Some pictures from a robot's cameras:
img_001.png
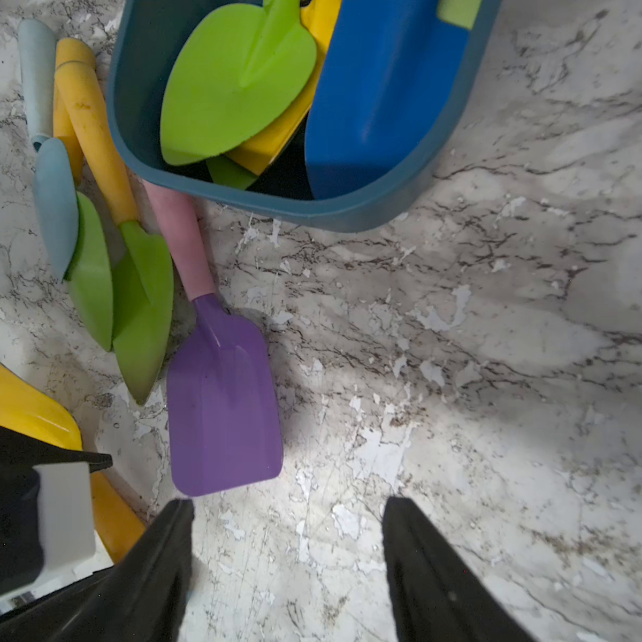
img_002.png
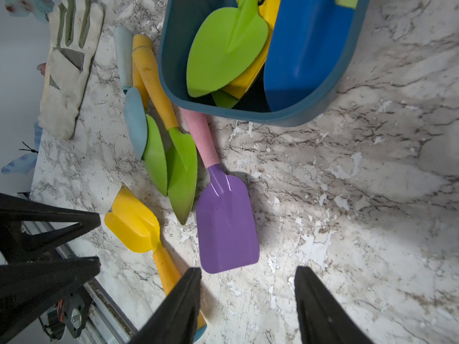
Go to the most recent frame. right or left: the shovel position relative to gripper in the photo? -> Left.
